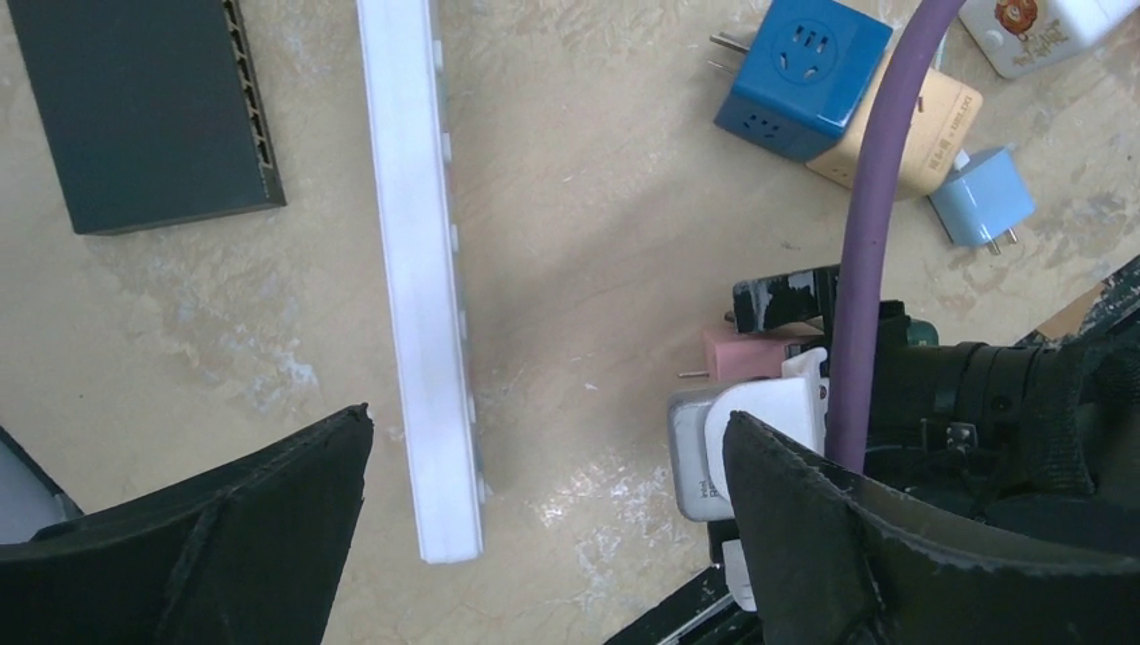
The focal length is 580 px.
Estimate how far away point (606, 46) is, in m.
0.33
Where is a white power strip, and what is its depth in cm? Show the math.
Pixel: (433, 437)
Endpoints: (387, 283), (455, 276)
Size in pixels = sqrt((455 - 387)**2 + (283 - 276)**2) = 68 px
True size ~ 3.1 cm
Distance = focal length * true size / size in pixels = 580 * 3.1 / 68 = 26.4 cm
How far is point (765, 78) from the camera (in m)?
0.28
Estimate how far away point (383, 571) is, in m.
0.36
